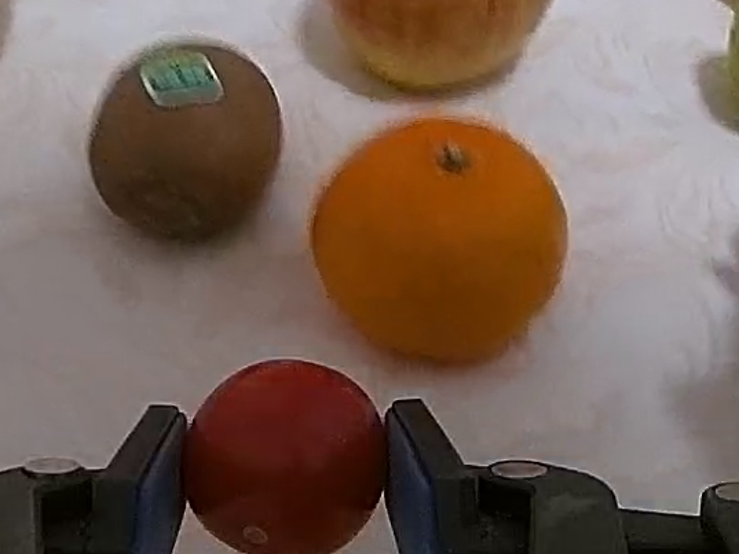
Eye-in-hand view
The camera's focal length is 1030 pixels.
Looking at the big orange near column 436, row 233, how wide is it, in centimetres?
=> 5.5 centimetres
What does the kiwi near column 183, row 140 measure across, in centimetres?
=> 4.6 centimetres
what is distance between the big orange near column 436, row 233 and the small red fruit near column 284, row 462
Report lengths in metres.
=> 0.088 metres
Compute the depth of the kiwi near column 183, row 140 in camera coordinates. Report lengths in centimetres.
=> 24.3 centimetres
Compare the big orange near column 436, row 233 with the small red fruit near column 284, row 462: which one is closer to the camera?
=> The small red fruit
